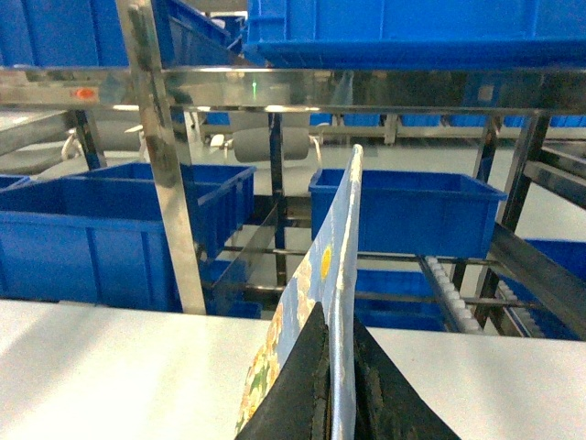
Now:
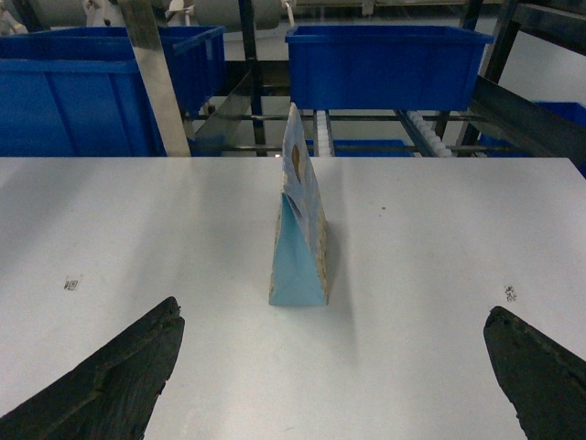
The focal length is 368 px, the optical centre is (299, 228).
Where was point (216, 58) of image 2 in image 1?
[245, 197]
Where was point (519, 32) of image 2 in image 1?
[532, 183]
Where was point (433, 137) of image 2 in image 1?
[452, 292]
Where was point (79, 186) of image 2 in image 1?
[93, 341]
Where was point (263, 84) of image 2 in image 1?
[287, 217]
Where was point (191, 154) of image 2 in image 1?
[206, 311]
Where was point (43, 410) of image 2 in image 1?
on the gripper
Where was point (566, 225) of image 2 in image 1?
out of view
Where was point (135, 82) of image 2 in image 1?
[164, 239]
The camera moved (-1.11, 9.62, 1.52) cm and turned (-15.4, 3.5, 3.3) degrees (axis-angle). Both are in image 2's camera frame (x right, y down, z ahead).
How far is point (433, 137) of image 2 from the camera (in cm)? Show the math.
In image 1: (452, 292)
Lens distortion: small
Corrected for the turn = (452, 292) rotated by (15.4, -3.5, -3.3) degrees = (426, 184)
Shift in y = 184 - 137 = 47 px
Pixels from centre = 184 - 228 = -44 px
Depth = (focal length * move down - pixels from centre * move ahead) / shift = (368 * 9.62 - (-44) * 1.52) / 47 = (3540.16 - (-66.88)) / 47 = 3607.04 / 47 = 76.7 cm
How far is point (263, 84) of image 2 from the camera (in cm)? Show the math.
In image 1: (287, 217)
Lens distortion: small
Corrected for the turn = (287, 217) rotated by (15.4, -3.5, -3.3) degrees = (260, 116)
Shift in y = 116 - 84 = 32 px
Pixels from centre = 116 - 228 = -112 px
Depth = (focal length * move down - pixels from centre * move ahead) / shift = (368 * 9.62 - (-112) * 1.52) / 32 = (3540.16 - (-170.24)) / 32 = 3710.4 / 32 = 116.0 cm
